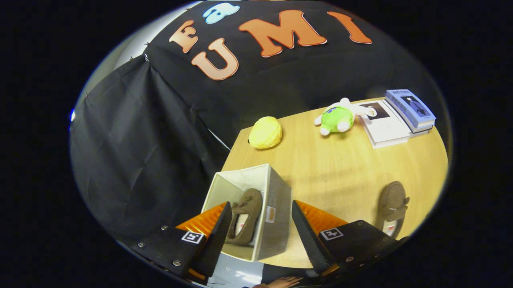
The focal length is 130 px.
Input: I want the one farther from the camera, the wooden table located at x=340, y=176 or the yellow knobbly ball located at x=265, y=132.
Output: The yellow knobbly ball is further.
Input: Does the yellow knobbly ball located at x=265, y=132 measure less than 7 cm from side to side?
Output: no
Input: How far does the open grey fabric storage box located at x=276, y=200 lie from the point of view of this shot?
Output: Its depth is about 27.4 cm.
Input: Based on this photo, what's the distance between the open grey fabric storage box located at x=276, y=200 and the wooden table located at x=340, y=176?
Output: About 22.4 cm, straight-line.
